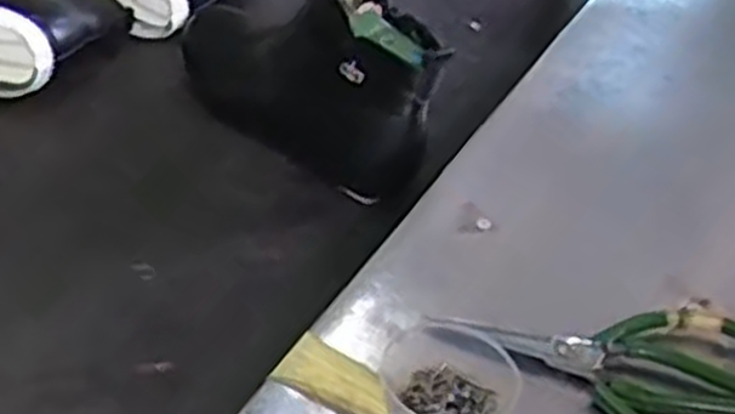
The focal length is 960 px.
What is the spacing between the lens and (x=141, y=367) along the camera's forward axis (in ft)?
1.803

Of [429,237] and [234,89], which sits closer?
[429,237]

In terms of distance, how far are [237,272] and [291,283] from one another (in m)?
0.036

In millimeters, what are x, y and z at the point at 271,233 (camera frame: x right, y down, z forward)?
(-65, 18, 643)

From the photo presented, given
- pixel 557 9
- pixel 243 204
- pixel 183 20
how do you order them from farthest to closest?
1. pixel 557 9
2. pixel 183 20
3. pixel 243 204

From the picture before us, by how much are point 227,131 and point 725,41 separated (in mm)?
381

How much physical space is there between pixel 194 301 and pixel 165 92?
0.232 meters

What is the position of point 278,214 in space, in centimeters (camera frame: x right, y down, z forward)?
(-6.2, 0.5, 66.4)

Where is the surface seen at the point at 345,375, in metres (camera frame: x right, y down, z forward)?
(-0.012, 0.088, 0.506)

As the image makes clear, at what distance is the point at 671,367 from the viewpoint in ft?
1.710

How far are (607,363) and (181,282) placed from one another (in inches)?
10.18

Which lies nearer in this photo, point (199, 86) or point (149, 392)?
point (149, 392)

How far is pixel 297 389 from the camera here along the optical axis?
501 mm

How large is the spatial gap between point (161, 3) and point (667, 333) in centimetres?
47.4

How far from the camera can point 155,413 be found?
53.0 centimetres

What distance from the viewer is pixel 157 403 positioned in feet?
1.760

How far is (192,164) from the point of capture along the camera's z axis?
0.711 meters

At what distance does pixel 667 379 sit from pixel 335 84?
27.3 cm

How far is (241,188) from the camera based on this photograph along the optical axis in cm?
68.7

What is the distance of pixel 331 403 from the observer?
49.8 centimetres

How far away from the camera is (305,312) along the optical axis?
1.923 feet

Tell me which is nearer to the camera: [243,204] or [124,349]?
[124,349]

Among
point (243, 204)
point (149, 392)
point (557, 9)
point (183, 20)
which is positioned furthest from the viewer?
point (557, 9)
